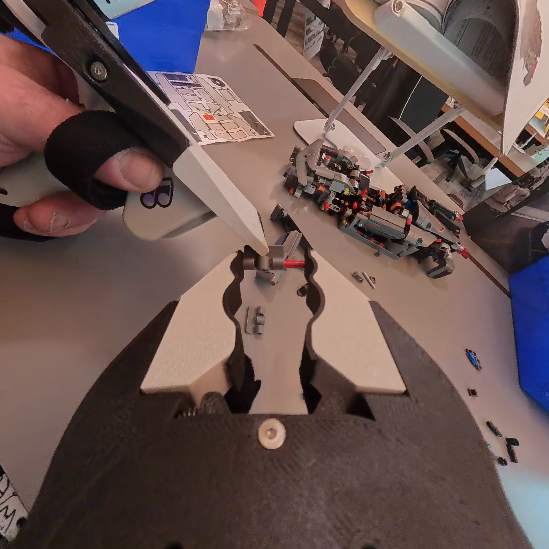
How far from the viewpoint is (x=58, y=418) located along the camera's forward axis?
128 millimetres

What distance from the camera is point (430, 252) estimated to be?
0.340 m

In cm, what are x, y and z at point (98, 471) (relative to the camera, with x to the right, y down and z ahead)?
(-3.6, 4.0, 4.7)

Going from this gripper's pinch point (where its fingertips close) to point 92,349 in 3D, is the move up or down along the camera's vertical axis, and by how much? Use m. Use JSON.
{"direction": "down", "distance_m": 0.064}

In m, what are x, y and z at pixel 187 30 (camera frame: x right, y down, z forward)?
(-0.115, -0.320, 0.302)

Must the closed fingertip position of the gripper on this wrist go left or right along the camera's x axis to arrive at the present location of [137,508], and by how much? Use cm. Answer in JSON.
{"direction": "left", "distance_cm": 2.4}

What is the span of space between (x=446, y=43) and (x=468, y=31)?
25mm

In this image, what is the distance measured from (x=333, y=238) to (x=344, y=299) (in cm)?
22.3

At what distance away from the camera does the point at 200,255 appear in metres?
0.213

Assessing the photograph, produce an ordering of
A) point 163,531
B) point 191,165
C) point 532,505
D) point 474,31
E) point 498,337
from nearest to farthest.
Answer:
point 163,531, point 191,165, point 532,505, point 474,31, point 498,337

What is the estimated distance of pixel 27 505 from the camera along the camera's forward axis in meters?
0.110

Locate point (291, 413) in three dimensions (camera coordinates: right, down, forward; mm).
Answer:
(13, 108, 180)

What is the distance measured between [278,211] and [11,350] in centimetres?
23.1

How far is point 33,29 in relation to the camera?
8.7 cm

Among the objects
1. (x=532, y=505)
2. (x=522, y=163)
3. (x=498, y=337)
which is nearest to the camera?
(x=532, y=505)

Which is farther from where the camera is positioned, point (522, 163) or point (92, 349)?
point (522, 163)

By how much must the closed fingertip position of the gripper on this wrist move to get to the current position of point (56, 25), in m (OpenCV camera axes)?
(-0.077, -0.072, -0.072)

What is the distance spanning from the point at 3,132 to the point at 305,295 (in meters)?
0.219

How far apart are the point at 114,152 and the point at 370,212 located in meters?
0.296

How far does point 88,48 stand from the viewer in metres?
0.082

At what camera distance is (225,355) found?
7.0 cm

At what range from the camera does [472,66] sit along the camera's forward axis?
26.9 cm

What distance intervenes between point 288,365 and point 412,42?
380 mm

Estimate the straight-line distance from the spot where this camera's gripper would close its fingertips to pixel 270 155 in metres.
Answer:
0.244

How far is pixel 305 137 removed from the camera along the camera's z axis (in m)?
0.399

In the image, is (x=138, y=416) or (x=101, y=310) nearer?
(x=138, y=416)

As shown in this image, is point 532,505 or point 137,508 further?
point 532,505
